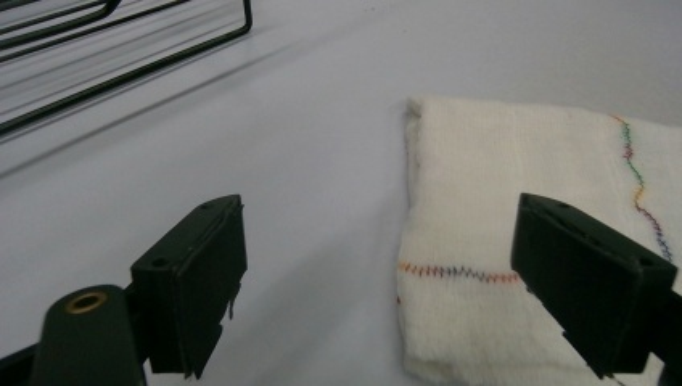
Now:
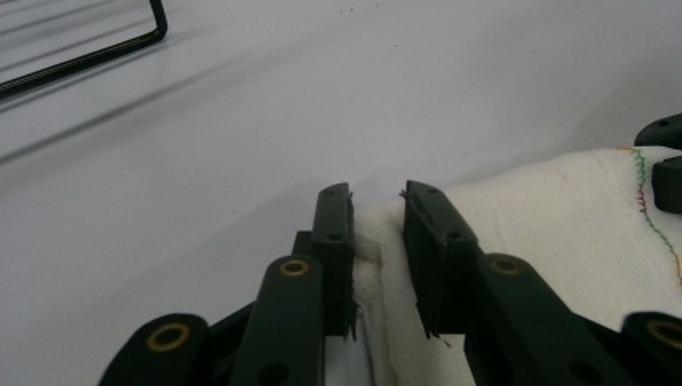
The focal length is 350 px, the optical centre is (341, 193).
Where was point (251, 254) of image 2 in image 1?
[315, 152]
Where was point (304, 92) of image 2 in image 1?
[343, 61]
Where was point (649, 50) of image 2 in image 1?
[610, 27]
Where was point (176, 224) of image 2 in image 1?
[267, 135]
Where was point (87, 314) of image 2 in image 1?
[222, 179]
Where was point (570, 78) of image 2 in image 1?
[541, 48]
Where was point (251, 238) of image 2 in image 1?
[314, 143]
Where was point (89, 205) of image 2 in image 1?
[215, 125]
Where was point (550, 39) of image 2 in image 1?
[527, 22]
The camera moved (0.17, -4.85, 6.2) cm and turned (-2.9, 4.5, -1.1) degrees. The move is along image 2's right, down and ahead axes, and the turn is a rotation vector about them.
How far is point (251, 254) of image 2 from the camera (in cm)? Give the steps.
Same point in image 1: (315, 152)
Lens distortion: small
Without the rotation = (315, 152) rotated by (2.9, -4.5, 1.1) degrees = (288, 133)
Shift in y = 133 − 254 = -121 px
Pixels from centre = 133 − 193 = -60 px
Depth = (focal length × move down − pixels from centre × move ahead) ÷ shift = (350 × (-4.85) − (-60) × 6.2) ÷ (-121) = (-1697.5 − (-372)) ÷ (-121) = -1325.5 ÷ (-121) = 11.0 cm
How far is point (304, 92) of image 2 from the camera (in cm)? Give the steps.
Same point in image 1: (343, 61)
Lens distortion: small
Without the rotation = (343, 61) rotated by (2.9, -4.5, 1.1) degrees = (318, 40)
Shift in y = 40 − 92 = -52 px
Pixels from centre = 40 − 193 = -153 px
Depth = (focal length × move down − pixels from centre × move ahead) ÷ shift = (350 × (-4.85) − (-153) × 6.2) ÷ (-52) = (-1697.5 − (-948.6)) ÷ (-52) = -748.9 ÷ (-52) = 14.4 cm
